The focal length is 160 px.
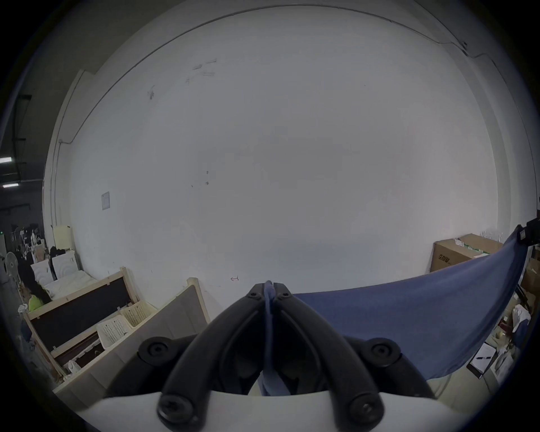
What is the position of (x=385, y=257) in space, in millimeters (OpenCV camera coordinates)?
(623, 220, 704)

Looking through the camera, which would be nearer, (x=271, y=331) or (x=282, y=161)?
(x=271, y=331)

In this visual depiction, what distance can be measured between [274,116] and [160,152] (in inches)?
30.21

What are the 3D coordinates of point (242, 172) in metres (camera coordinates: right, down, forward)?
(-0.141, -0.223, 0.776)

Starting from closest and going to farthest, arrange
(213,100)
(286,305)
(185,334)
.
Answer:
(286,305), (185,334), (213,100)

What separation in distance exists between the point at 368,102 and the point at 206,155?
3.117 ft

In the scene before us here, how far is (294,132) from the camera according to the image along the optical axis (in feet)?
2.34

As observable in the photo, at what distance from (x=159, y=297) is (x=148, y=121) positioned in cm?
139.5

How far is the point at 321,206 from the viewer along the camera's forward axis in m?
0.73

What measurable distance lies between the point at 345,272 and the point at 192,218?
0.89 metres

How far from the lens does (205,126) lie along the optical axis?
30.73 inches

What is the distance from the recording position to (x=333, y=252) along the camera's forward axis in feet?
2.45

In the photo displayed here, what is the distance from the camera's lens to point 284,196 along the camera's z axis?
75.6 centimetres

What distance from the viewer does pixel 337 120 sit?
2.193ft

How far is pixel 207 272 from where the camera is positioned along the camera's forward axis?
87.1 cm

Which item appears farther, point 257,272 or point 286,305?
point 257,272

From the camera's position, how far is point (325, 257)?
757 millimetres

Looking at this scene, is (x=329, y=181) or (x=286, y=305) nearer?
(x=286, y=305)

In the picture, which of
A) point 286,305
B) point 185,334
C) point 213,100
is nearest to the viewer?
point 286,305

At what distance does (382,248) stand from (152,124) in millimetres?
1695

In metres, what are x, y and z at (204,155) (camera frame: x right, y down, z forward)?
(-0.364, -0.338, 0.799)

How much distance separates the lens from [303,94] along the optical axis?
2.223 feet

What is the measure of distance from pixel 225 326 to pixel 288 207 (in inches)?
27.98
